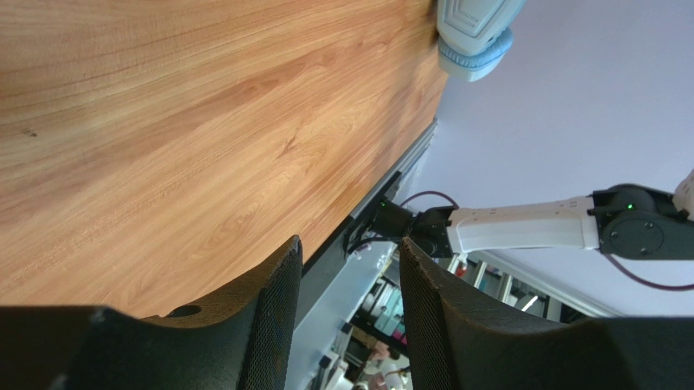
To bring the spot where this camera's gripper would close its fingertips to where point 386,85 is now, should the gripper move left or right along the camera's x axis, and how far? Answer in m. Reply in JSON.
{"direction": "right", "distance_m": 0.041}

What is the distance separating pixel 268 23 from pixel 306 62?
0.173 ft

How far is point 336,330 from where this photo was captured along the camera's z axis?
0.90 m

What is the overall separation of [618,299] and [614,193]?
0.53 metres

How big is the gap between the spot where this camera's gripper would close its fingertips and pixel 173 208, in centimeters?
11.1

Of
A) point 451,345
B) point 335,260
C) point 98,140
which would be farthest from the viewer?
point 335,260

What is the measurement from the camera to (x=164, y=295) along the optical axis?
0.22 metres

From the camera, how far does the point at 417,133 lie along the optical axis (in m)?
0.69

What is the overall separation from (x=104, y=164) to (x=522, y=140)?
739 mm

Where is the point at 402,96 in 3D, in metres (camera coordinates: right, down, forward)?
(0.069, -0.141, 0.484)

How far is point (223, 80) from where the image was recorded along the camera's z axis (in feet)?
0.61

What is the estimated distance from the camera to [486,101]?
0.71m

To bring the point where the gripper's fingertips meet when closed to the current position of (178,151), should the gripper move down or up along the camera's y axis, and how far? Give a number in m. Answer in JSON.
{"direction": "up", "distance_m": 0.043}

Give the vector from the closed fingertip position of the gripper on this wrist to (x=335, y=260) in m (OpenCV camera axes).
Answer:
(-0.025, 0.077, 0.402)

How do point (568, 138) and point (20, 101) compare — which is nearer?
point (20, 101)

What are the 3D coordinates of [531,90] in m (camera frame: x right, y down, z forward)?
(0.338, -0.204, 0.658)

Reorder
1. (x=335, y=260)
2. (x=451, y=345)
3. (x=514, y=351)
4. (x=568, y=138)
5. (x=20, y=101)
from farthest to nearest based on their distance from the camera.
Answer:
(x=568, y=138) > (x=335, y=260) > (x=20, y=101) > (x=451, y=345) > (x=514, y=351)

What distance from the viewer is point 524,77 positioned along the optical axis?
2.130 ft

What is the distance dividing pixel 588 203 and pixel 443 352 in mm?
474

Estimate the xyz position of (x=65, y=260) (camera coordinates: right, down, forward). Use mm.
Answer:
(-126, 27, 153)

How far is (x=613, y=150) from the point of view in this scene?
0.65 m

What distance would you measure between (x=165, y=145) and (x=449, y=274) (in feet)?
0.48

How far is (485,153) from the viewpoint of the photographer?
0.78 metres

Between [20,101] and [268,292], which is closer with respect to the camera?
[268,292]

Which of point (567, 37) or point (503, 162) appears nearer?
point (567, 37)

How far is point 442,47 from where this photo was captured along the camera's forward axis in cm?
46.3

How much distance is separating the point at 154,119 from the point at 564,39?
0.66 m
